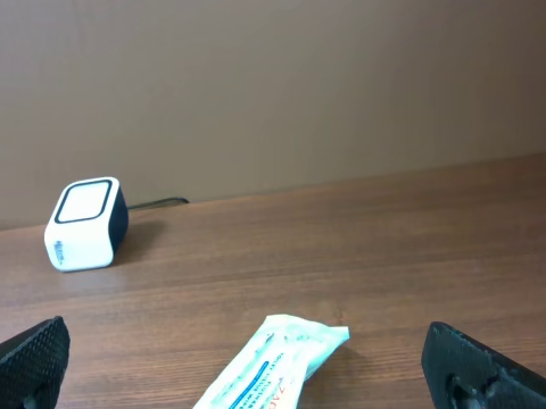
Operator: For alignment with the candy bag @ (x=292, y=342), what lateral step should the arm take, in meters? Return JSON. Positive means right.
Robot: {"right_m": 0.036}
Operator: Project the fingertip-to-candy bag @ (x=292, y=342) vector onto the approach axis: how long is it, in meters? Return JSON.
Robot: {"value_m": 0.147}
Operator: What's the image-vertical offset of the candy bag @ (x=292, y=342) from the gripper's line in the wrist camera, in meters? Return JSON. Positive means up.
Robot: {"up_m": -0.149}
